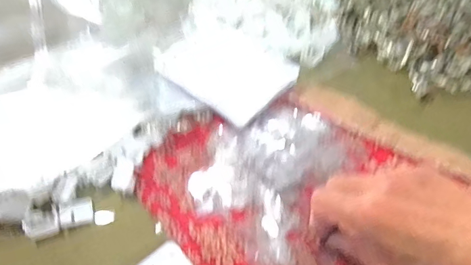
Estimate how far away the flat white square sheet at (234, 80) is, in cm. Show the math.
Endpoints: (154, 49), (255, 116)
Physical span: about 13.1 cm
Span in the image = sqrt((255 - 154)^2 + (116 - 49)^2) = 121 px
Focal length: about 390 px
Distance from the camera = focal length * physical span / span in the image = 390 * 13.1 / 121 = 42.2 cm
